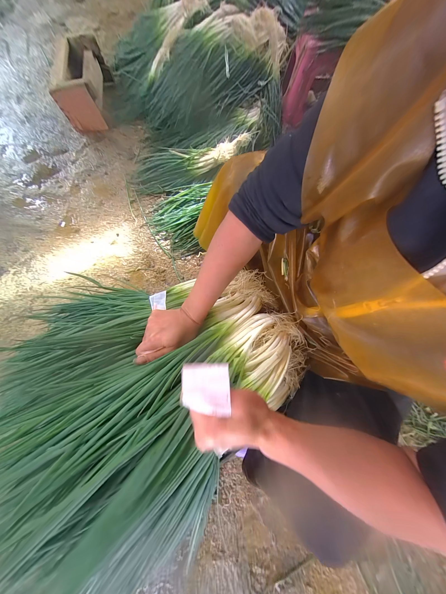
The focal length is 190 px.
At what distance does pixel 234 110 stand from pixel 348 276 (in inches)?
38.49

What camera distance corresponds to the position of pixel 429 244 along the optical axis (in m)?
0.135

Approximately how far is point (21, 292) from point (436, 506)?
44.70 inches

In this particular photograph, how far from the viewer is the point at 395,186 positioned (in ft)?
0.475

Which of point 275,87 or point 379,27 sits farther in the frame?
point 275,87

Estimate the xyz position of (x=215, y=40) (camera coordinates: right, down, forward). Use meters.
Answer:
(-0.029, -1.009, 0.738)

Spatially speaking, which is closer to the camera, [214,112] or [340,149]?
[340,149]

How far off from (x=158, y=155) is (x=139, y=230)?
1.071ft

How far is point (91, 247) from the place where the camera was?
0.770 metres

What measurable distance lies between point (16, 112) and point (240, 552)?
2.074 meters

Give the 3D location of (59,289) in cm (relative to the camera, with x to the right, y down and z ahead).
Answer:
(-63.3, -3.0, 72.5)

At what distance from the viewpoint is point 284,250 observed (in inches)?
15.34

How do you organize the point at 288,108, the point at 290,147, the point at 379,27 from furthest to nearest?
1. the point at 288,108
2. the point at 290,147
3. the point at 379,27

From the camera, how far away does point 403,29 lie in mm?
120

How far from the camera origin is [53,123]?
945mm

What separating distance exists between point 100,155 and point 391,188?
118.3 centimetres

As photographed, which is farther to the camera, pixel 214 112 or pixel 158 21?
pixel 158 21

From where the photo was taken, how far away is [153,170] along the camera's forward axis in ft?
2.612

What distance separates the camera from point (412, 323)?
0.520ft

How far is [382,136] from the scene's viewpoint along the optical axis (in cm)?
13.7

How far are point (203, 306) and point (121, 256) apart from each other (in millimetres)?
607

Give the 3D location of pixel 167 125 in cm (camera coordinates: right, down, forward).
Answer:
(-25.4, -78.9, 86.3)

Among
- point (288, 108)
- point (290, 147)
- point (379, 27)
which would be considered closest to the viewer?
point (379, 27)
